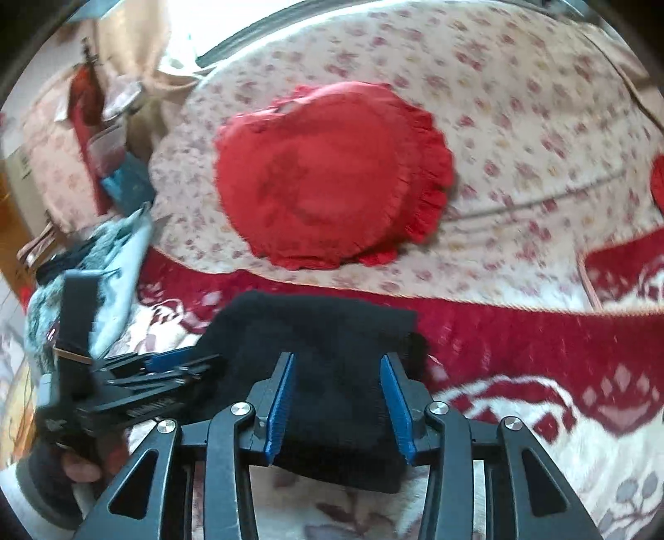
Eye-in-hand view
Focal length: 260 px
Input: what depth is the spot at (x=482, y=339) at
Output: 21.2 cm.
Input: Which is closer to the camera if you compare the spot at (x=495, y=266) and the spot at (x=538, y=296)?
Output: The spot at (x=538, y=296).
Input: Give me the depth of the spot at (x=251, y=284).
Output: 37.5 cm.
Input: Tell me which of the spot at (x=329, y=479) and the spot at (x=281, y=172) sits nearer to the lens.
Output: The spot at (x=329, y=479).
Input: How far does the spot at (x=324, y=78) lie from the point of view of this shot?
Output: 37.6 cm.
Input: So how far is the spot at (x=482, y=339) from the spot at (x=324, y=78)?
Output: 52.7 cm.
